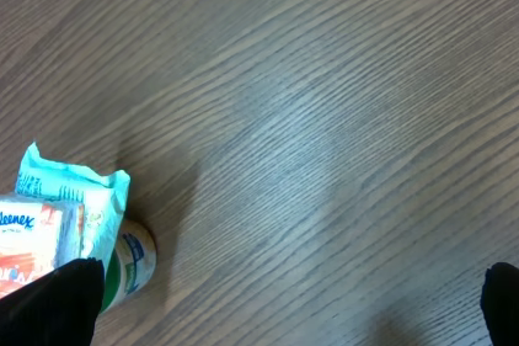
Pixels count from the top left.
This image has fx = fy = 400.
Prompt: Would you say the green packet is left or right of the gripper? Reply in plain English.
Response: Left for the green packet.

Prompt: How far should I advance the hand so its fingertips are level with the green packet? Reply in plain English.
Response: 14 centimeters forward.

